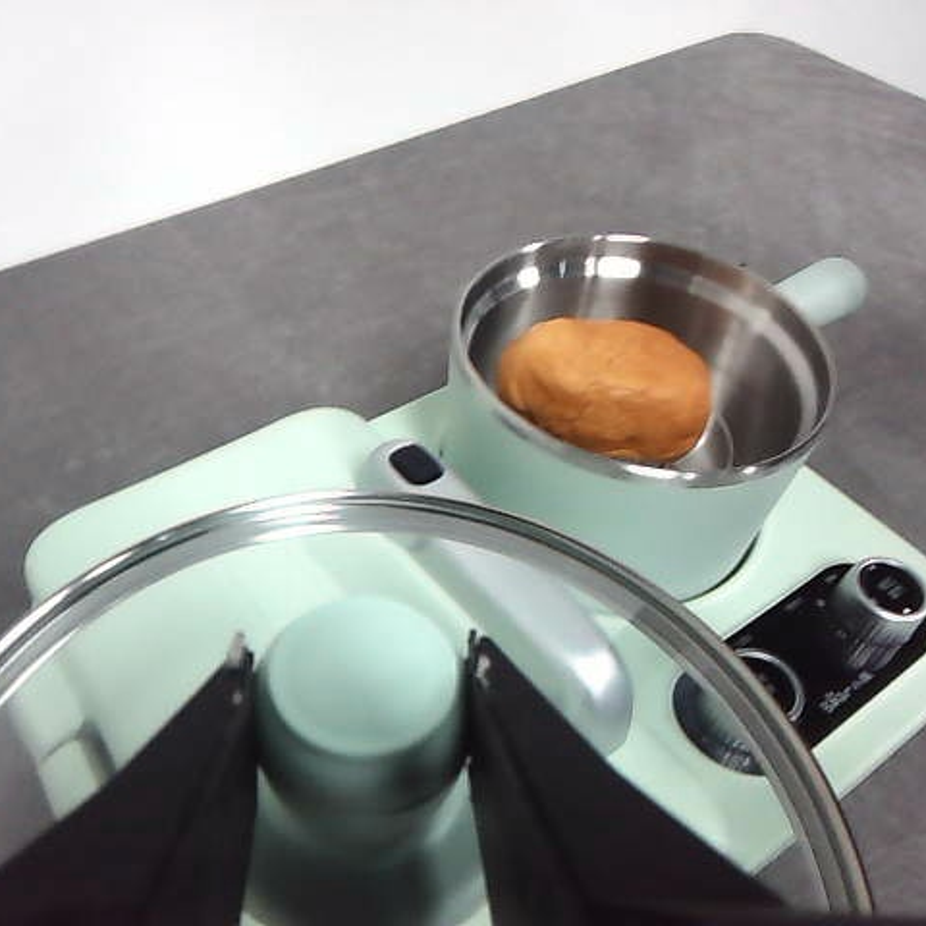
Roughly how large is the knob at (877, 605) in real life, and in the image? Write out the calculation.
Real size: about 4.9 cm
Opposite edges: (834, 653), (909, 570)
Apparent size = sqrt((909 - 834)^2 + (653 - 570)^2) = 112 px
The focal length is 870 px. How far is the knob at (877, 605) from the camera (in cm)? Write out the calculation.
Distance from the camera = focal length * real size / apparent size = 870 * 4.9 / 112 = 38.1 cm
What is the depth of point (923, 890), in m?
0.358
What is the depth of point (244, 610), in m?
0.200
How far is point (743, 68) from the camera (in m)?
0.875
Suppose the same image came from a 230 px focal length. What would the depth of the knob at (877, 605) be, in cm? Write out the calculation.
Distance from the camera = focal length * real size / apparent size = 230 * 4.9 / 112 = 10.1 cm
